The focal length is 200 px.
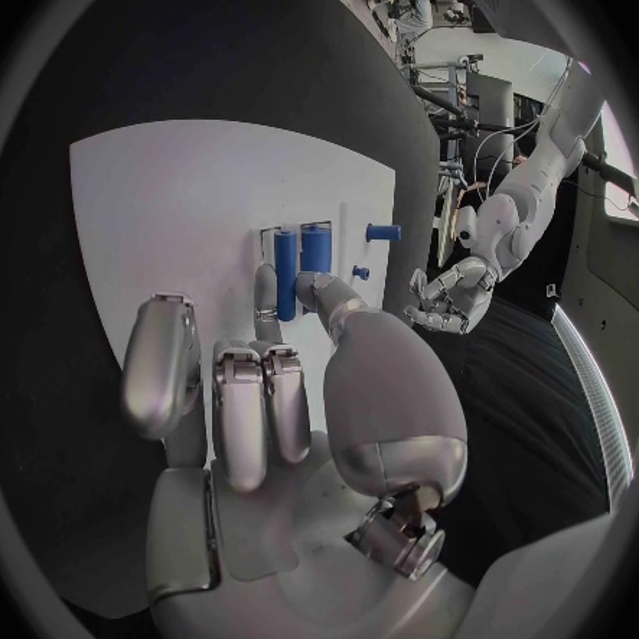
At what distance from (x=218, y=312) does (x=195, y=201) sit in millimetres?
66

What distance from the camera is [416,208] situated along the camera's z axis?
1.376ft

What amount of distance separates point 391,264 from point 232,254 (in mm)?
325

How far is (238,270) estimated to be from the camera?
0.137 metres

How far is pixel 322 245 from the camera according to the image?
0.154 m

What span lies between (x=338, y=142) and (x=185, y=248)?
7.02 inches

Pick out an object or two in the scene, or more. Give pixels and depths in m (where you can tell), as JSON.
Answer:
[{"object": "larger blue cylinder", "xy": [315, 248], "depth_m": 0.153}, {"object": "small blue cylinder", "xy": [286, 277]}]

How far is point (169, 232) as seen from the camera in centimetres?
9.2

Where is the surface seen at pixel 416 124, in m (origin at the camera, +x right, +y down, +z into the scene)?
(0.221, -0.349, 0.323)

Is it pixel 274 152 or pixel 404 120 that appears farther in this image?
pixel 404 120

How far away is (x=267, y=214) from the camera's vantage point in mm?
141

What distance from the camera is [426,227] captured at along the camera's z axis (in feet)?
1.748

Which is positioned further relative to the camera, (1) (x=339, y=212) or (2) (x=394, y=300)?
(2) (x=394, y=300)

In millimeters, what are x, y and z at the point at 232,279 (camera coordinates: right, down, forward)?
(-65, -24, 135)

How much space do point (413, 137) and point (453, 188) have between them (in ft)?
4.220

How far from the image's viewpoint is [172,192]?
0.086 m

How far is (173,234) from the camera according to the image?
94 mm

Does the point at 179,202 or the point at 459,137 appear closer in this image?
the point at 179,202
